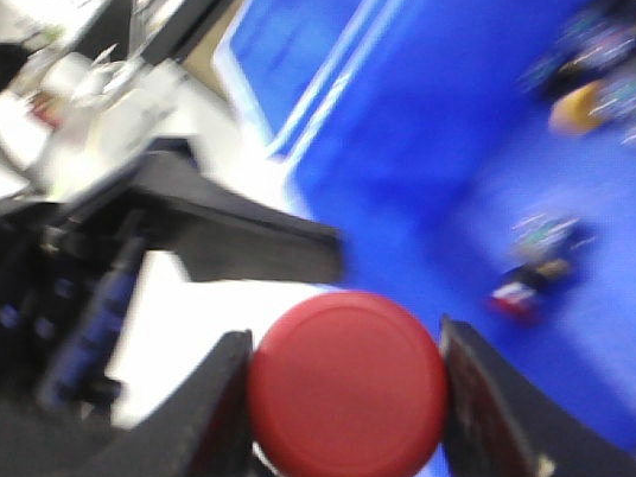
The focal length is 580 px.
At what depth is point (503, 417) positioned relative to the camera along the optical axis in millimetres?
80

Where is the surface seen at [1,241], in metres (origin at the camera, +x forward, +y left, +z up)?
(0.166, 0.087, -0.001)

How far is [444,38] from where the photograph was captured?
1.495ft

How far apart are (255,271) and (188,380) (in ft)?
0.33

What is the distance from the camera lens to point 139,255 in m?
0.20

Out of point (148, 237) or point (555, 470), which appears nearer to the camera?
point (555, 470)

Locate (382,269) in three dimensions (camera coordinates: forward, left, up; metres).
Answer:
(0.460, -0.051, -0.025)

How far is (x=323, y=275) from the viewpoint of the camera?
0.18 metres

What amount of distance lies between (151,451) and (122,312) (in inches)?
4.64

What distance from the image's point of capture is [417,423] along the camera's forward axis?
0.318 ft

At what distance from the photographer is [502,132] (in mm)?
514

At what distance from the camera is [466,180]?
1.737 ft

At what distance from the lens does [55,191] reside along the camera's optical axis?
20.5 centimetres

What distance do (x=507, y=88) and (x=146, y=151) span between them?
1.275 ft

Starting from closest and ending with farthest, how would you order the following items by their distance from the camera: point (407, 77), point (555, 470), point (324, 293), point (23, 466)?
1. point (555, 470)
2. point (324, 293)
3. point (23, 466)
4. point (407, 77)

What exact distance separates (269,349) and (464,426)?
0.04 metres

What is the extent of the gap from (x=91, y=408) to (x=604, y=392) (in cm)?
31.3

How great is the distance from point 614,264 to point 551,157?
0.12 metres

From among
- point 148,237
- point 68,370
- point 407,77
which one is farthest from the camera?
point 407,77

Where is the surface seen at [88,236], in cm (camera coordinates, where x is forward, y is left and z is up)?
(18.5, 7.1, 0.1)

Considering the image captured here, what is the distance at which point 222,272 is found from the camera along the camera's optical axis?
0.20 m

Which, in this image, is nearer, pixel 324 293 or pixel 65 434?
pixel 324 293

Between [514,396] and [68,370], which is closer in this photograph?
[514,396]
